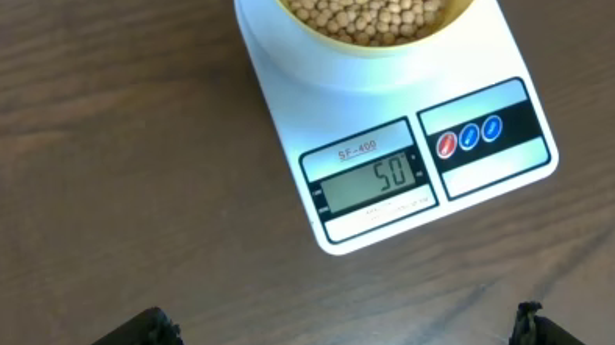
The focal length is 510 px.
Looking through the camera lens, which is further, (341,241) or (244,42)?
(244,42)

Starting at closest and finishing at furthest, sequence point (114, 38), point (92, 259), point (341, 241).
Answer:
point (341, 241)
point (92, 259)
point (114, 38)

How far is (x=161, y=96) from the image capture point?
0.324 m

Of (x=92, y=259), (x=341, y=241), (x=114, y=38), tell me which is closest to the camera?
(x=341, y=241)

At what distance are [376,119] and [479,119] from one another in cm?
6.1

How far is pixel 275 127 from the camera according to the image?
296 mm

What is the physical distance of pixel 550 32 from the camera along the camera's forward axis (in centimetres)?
31.5

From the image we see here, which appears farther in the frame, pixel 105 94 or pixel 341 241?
pixel 105 94

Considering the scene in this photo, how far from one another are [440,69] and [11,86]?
0.873 ft

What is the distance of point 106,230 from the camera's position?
313mm

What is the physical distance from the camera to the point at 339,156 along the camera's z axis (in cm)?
29.1

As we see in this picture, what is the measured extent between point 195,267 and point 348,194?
0.101m

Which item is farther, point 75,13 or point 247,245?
point 75,13

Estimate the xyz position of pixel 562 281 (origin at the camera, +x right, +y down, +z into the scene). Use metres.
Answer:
(0.153, 0.065, 0.291)

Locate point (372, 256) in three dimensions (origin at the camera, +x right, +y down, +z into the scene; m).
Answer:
(0.039, 0.050, 0.301)

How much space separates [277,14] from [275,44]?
0.019 m

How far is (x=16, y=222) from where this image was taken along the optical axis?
1.042 feet

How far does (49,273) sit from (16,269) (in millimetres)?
20

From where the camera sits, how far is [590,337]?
11.23 inches

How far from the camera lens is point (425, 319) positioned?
0.293 meters

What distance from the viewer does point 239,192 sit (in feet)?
1.023

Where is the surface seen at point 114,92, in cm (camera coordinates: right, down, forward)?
(-12.0, -5.0, 32.7)

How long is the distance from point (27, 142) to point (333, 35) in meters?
0.202
